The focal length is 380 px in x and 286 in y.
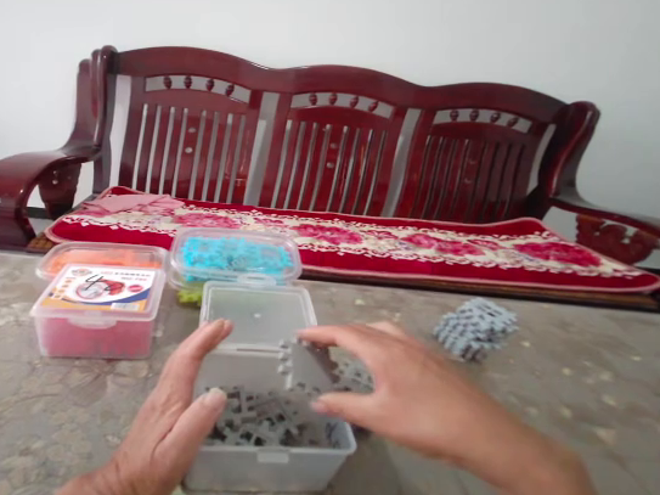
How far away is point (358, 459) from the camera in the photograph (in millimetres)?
392

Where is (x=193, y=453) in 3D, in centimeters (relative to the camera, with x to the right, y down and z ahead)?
(-9.4, 18.1, 27.1)

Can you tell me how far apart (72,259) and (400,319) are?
0.479 m

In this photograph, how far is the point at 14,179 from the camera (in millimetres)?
677

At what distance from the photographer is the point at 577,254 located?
144.1 cm

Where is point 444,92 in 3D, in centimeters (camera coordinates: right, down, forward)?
(38.3, -70.4, 134.0)

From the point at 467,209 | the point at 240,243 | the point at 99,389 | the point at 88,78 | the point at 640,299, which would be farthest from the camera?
the point at 467,209

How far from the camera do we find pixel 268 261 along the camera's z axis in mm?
499

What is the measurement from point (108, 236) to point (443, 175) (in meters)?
1.172

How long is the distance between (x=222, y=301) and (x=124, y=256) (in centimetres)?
17.9

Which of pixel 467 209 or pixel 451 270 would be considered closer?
pixel 451 270

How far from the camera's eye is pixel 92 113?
103.1 centimetres

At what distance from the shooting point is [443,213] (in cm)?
154.6

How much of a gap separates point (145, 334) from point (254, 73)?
115.2 cm

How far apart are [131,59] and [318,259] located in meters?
1.024

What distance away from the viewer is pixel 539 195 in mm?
1602

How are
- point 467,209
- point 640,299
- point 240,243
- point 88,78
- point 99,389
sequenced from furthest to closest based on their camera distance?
point 467,209 → point 640,299 → point 88,78 → point 240,243 → point 99,389

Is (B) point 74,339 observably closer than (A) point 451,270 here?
Yes

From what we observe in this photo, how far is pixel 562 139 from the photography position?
58.41 inches

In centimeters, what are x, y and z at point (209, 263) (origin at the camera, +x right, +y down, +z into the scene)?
(-15.2, 2.8, 47.2)

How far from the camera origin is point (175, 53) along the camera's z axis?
3.448 ft

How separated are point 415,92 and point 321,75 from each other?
0.334 metres
